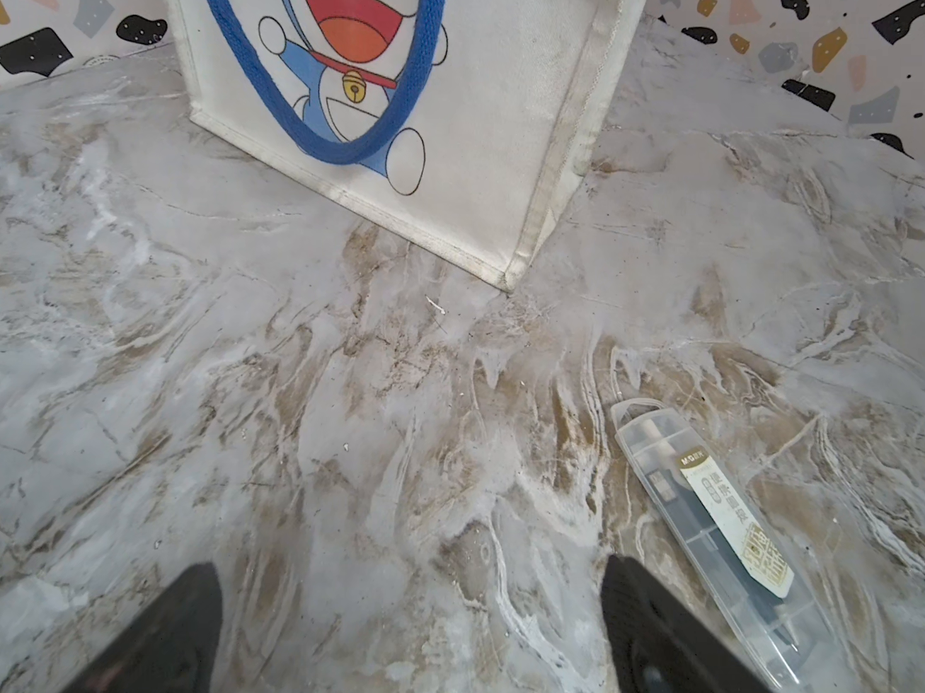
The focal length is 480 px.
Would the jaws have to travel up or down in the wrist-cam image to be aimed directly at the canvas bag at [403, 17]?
Up
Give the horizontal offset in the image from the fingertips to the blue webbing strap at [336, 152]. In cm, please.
Left by 5.2 cm
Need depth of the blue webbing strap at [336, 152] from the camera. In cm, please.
Approximately 31.0 cm
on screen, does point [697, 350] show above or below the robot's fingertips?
Above
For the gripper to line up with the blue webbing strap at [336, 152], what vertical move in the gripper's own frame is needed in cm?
Up by 3.7 cm
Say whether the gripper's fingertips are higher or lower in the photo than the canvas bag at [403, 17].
Lower
